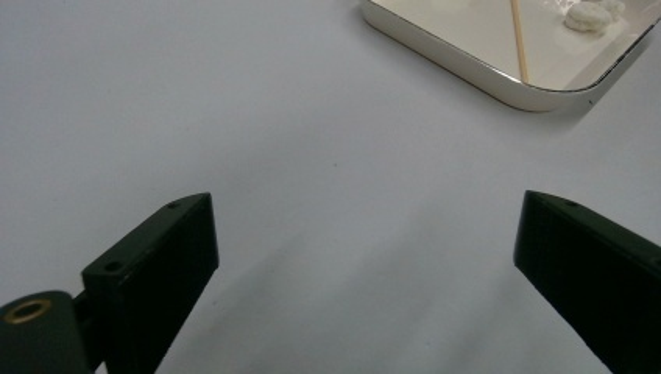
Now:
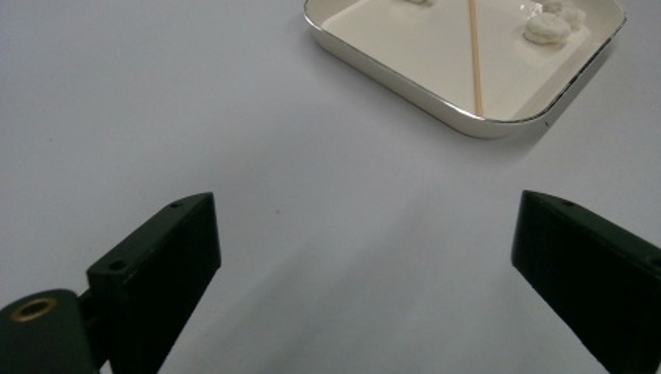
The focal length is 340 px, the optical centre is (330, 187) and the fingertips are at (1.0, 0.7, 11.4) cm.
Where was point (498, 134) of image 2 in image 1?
[545, 107]
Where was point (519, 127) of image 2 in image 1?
[568, 99]
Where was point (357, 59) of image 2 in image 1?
[408, 33]
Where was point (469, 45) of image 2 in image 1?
[511, 28]
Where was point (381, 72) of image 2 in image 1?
[432, 44]
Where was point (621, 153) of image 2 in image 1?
out of view
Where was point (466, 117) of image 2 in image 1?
[516, 85]
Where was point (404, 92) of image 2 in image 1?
[453, 64]
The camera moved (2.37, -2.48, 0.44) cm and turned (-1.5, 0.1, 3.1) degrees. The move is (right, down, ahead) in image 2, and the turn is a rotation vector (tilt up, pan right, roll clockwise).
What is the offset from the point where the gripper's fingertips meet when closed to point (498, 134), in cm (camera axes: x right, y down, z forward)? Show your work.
In image 1: (545, 107)
Lens distortion: small
With the camera's turn undone = (545, 107) rotated by (1.5, -0.1, -3.1) degrees = (541, 86)
Shift in y = 86 − 134 = -48 px
Pixels from centre = 86 − 187 = -101 px
Depth = (focal length × move down − pixels from centre × move ahead) ÷ shift = (340 × (-2.48) − (-101) × 0.44) ÷ (-48) = (-843.2 − (-44.44)) ÷ (-48) = -798.76 ÷ (-48) = 16.6 cm
Right of the camera = (x − centre x) × depth ÷ focal length = (498 − 330) × 16.6 ÷ 340 = 8.2 cm
Down from the camera = (y − centre y) × depth ÷ focal length = (134 − 187) × 16.6 ÷ 340 = -2.6 cm
Offset = (right, down, depth) − fingertips = (8.2, -2.6, 16.6) − (1.0, 0.7, 11.4) = (7.2, -3.3, 5.2) cm
Would the fingertips close on that exact spot? no
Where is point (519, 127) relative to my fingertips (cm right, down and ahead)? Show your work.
In image 1: (568, 99)
Lens distortion: small
With the camera's turn undone = (568, 99) rotated by (1.5, -0.1, -3.1) degrees = (564, 77)
Shift in y = 77 − 127 = -50 px
Pixels from centre = 77 − 187 = -110 px
Depth = (focal length × move down − pixels from centre × move ahead) ÷ shift = (340 × (-2.48) − (-110) × 0.44) ÷ (-50) = (-843.2 − (-48.4)) ÷ (-50) = -794.8 ÷ (-50) = 15.9 cm
Right of the camera = (x − centre x) × depth ÷ focal length = (519 − 330) × 15.9 ÷ 340 = 8.8 cm
Down from the camera = (y − centre y) × depth ÷ focal length = (127 − 187) × 15.9 ÷ 340 = -2.8 cm
Offset = (right, down, depth) − fingertips = (8.8, -2.8, 15.9) − (1.0, 0.7, 11.4) = (7.8, -3.5, 4.5) cm
Would the fingertips close on that exact spot? no
